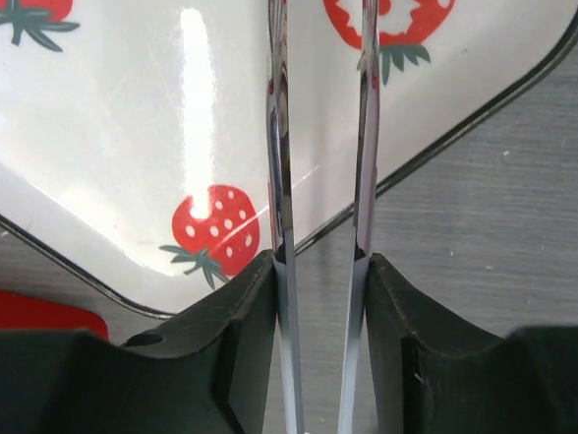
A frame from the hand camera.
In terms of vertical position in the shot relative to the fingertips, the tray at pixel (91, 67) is further up.
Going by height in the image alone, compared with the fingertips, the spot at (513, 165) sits higher.
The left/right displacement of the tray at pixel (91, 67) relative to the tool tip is 93 mm to the left.
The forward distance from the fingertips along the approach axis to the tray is 73 mm.
